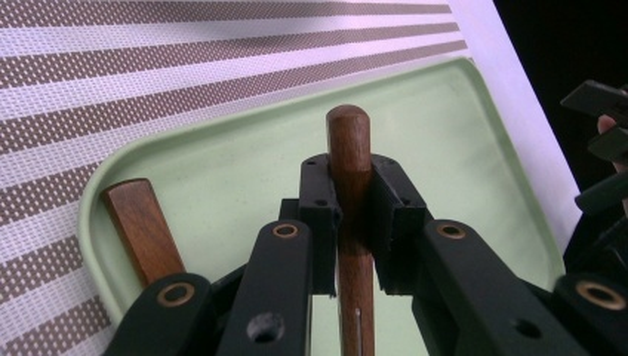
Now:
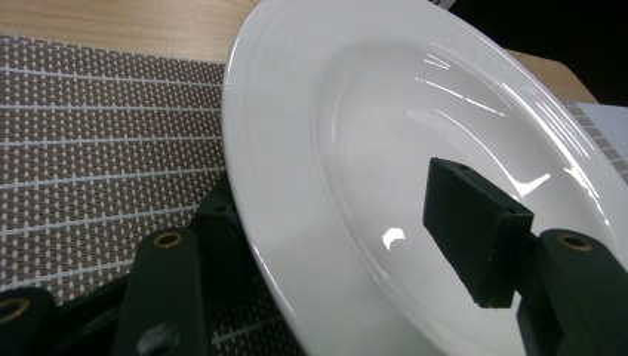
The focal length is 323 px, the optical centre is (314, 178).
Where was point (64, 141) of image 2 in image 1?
out of view
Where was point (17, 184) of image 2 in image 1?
out of view
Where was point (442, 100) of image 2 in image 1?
out of view
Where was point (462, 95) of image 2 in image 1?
out of view
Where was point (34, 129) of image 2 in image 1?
out of view
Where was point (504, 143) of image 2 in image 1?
out of view
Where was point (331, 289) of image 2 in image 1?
out of view
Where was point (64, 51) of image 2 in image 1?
out of view
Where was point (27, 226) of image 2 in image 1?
out of view
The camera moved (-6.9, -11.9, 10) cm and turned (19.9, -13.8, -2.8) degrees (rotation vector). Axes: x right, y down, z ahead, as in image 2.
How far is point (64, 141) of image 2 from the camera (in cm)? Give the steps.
Same point in image 1: out of view, so can't triangulate
Depth by eye ≈ 9.3 cm
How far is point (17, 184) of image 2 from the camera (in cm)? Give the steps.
Same point in image 1: out of view, so can't triangulate
Depth by eye ≈ 8.3 cm
